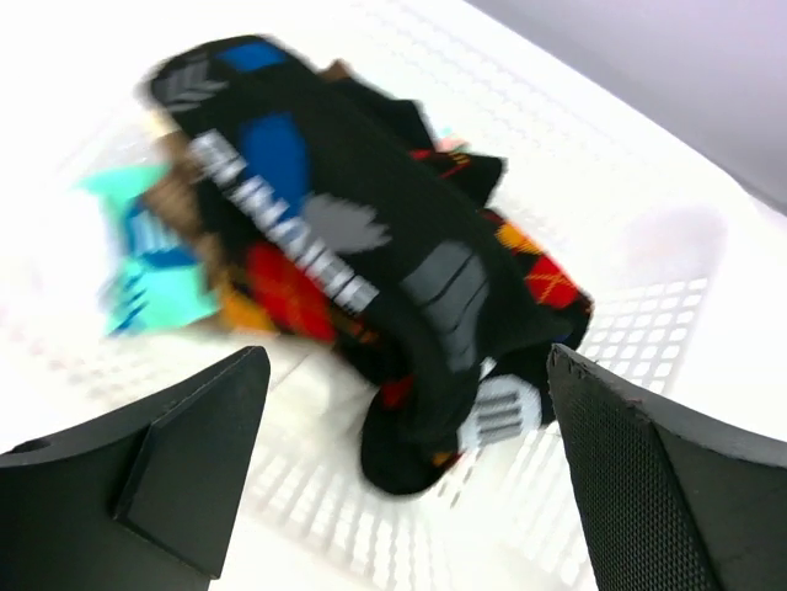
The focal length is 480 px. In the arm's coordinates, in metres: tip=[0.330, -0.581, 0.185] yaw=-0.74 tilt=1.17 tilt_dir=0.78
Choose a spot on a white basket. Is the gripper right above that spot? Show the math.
White basket: at (652, 228)
Spot straight below the gripper: (378, 394)
Error right in the image ≈ 0.157 m
Error up in the image ≈ 0.096 m
Image right, in the arm's axes = (cos(yaw), sin(yaw)) = (cos(-0.74), sin(-0.74)) = (0.738, -0.674)
Image up, in the arm's axes = (-sin(yaw), cos(yaw)) = (0.674, 0.738)
Move = error right × image right + error up × image up = 0.157 × (0.738, -0.674) + 0.096 × (0.674, 0.738) = (0.181, -0.035) m
Target = tip + move = (0.330, -0.581) + (0.181, -0.035) = (0.511, -0.616) m
Length of the move = √(0.181² + (-0.035)²) = 0.184 m
Lined up (within 0.02 m)? 0.184 ≥ 0.02, so no
